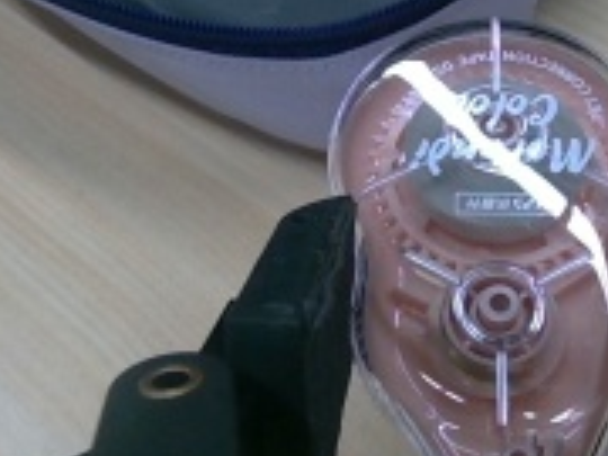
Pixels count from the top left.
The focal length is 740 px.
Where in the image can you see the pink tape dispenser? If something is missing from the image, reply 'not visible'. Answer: (494, 292)
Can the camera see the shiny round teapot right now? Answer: No.
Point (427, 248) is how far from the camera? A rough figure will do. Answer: 9 centimetres.
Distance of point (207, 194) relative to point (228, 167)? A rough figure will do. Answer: 1 centimetre.
